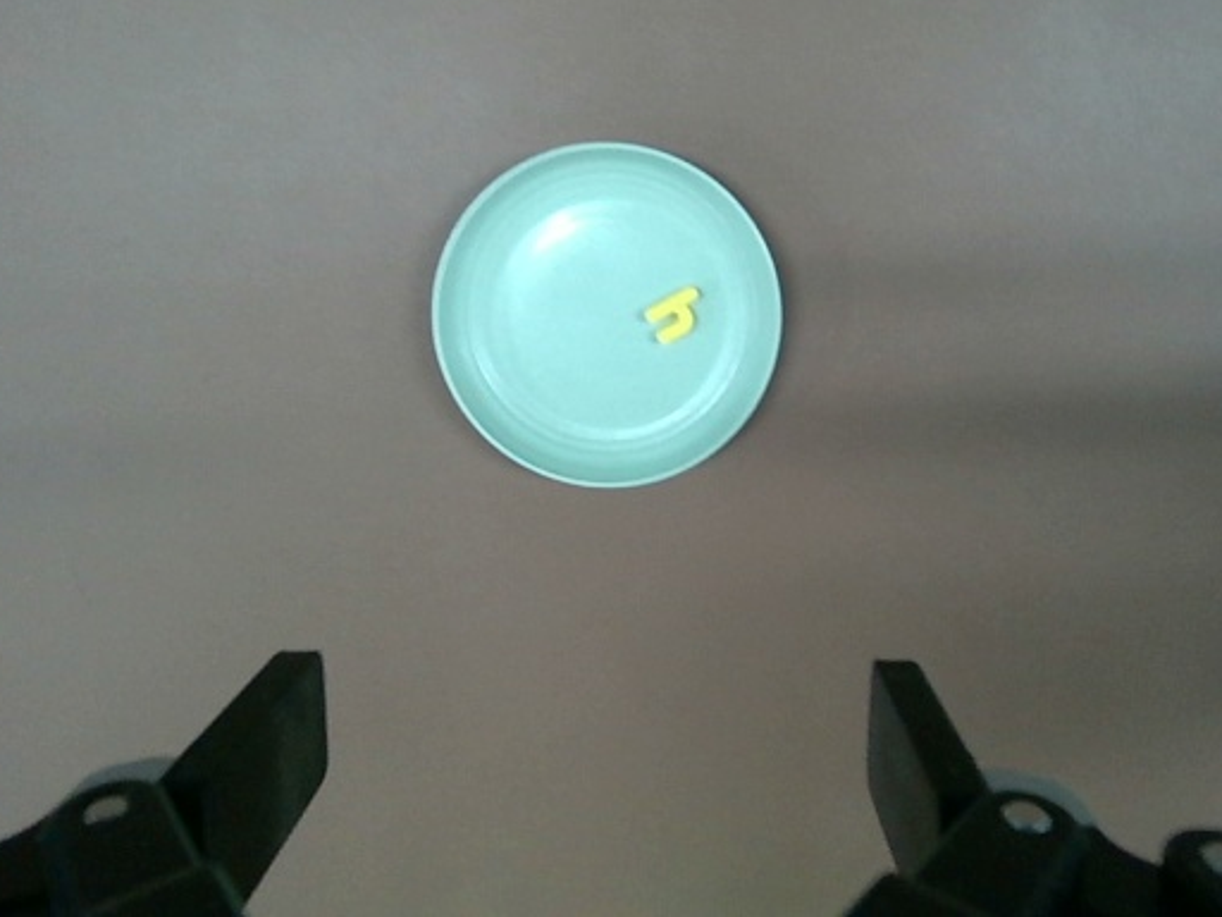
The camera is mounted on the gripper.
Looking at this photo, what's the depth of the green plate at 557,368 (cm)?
55.8 cm
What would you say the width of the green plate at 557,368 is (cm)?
20.3 cm
